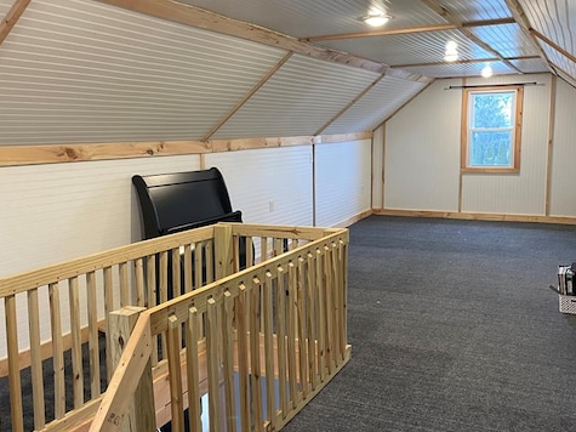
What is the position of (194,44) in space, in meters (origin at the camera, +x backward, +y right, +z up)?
(-3.78, -0.61, 1.13)

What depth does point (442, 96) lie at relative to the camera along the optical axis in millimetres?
8979

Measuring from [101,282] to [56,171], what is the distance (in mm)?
889

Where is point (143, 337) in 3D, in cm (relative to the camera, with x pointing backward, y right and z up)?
(-196, -49, -42)

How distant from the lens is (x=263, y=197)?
6359 millimetres

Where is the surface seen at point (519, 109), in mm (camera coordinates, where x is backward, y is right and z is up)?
(-8544, 3476, 1592)

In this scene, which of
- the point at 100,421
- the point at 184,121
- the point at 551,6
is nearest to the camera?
the point at 100,421

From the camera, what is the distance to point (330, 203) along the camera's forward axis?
8.10 meters

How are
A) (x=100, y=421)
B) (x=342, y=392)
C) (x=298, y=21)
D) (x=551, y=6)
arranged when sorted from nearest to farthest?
(x=100, y=421)
(x=551, y=6)
(x=342, y=392)
(x=298, y=21)

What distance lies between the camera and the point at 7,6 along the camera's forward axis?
102 inches

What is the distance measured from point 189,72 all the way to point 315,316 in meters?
1.95

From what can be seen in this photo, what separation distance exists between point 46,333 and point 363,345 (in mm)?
2150

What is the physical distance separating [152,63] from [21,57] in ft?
2.95

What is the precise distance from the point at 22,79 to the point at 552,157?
758 cm

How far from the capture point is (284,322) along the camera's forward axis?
2963 mm

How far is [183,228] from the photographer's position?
175 inches

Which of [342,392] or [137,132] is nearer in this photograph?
[342,392]

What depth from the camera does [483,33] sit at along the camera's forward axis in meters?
4.67

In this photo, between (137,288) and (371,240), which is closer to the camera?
(137,288)

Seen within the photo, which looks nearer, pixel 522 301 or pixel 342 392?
pixel 342 392

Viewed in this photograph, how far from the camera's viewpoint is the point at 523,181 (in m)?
8.69

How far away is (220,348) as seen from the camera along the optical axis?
259 cm

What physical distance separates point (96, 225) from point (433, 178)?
6.32 meters
